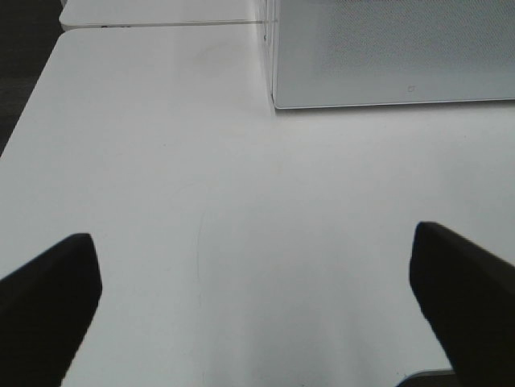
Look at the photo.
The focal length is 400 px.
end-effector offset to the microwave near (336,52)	Right: 9.7 cm, up: 4.2 cm, forward: 37.0 cm
